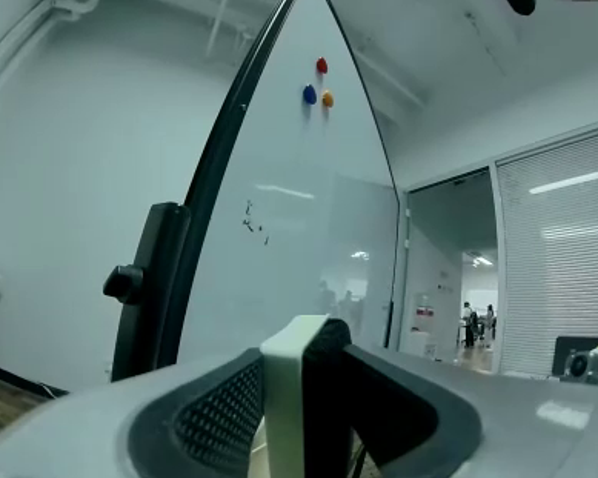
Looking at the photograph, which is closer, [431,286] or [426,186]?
[426,186]

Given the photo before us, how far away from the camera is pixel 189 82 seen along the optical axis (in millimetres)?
1578

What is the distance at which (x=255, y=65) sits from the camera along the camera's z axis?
0.205m

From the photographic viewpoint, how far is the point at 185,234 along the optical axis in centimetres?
14.4

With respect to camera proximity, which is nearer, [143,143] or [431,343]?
[143,143]

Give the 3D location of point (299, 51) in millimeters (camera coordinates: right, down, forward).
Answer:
(1, -266, 276)

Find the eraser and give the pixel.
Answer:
[291,440]

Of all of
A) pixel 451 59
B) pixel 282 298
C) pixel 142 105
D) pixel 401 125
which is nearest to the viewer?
pixel 282 298

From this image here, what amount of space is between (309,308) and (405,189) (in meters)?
2.405

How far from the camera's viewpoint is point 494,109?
1.617m

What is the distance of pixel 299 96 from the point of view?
282 mm

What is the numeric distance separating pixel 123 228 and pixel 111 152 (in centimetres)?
51.7

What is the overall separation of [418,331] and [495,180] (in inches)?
67.92

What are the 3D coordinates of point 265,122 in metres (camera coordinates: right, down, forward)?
(-0.035, -0.122, 0.225)

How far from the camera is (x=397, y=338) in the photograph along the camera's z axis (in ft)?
6.824

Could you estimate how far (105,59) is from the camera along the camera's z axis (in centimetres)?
112.0

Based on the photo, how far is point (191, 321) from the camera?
158 millimetres

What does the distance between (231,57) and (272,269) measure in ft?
7.965
